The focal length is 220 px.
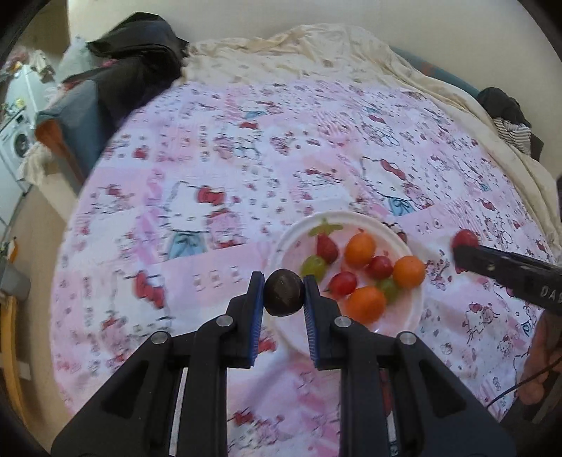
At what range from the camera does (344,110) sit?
0.48 metres

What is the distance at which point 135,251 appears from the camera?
21.7cm

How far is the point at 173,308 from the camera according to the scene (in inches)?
7.95

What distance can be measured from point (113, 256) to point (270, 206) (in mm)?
221

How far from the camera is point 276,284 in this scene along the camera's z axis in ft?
0.35

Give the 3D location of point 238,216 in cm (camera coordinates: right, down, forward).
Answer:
(-5.6, -1.2, 27.5)

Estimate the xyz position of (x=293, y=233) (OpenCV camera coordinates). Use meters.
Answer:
(0.014, 0.010, 0.265)

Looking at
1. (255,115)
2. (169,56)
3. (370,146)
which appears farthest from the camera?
(169,56)

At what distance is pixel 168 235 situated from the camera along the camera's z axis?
244mm

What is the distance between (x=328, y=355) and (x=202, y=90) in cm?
71.8

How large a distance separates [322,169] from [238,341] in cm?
32.8

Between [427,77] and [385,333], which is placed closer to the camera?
[385,333]

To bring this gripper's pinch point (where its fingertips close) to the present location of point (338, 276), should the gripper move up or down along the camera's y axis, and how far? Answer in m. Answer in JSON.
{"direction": "down", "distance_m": 0.023}

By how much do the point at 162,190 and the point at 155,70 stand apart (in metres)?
0.81

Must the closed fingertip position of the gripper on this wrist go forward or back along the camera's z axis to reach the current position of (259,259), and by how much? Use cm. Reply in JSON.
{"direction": "forward", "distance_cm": 11.3}

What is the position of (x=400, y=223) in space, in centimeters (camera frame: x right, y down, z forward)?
(17.4, -0.3, 28.4)

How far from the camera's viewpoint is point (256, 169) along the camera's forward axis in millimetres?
340

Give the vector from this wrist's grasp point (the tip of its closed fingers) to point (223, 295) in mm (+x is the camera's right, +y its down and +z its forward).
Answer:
(-64, 41, 90)

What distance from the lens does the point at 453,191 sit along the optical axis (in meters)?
0.34

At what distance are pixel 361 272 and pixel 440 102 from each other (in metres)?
0.88

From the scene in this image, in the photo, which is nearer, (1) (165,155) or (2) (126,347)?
(2) (126,347)

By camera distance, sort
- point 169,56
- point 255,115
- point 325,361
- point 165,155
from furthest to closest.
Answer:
point 169,56, point 255,115, point 165,155, point 325,361

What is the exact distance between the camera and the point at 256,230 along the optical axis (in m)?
0.27

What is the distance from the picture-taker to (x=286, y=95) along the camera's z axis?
546 mm

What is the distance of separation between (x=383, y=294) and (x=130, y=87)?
824 mm

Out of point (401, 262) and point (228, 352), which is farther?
point (401, 262)

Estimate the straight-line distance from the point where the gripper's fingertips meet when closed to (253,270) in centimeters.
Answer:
11.1
